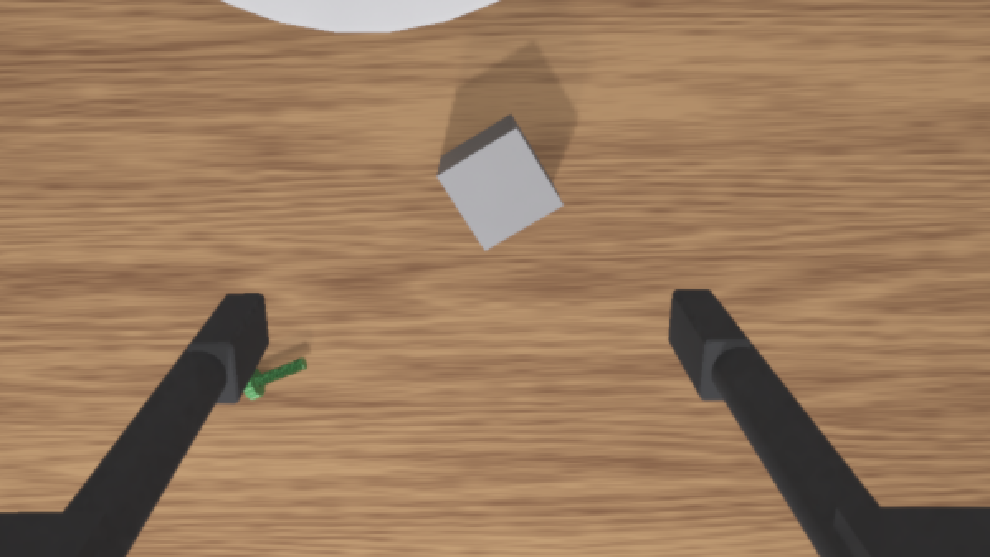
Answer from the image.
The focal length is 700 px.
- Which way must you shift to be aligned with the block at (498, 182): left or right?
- Right.
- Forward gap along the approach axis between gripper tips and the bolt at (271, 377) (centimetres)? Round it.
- 14 centimetres.
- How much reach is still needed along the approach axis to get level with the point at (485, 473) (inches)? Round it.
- 6 inches.
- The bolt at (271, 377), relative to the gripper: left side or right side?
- Left.
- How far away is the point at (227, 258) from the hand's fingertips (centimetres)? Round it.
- 20 centimetres.
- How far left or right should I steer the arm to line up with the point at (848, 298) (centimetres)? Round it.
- Right 18 centimetres.
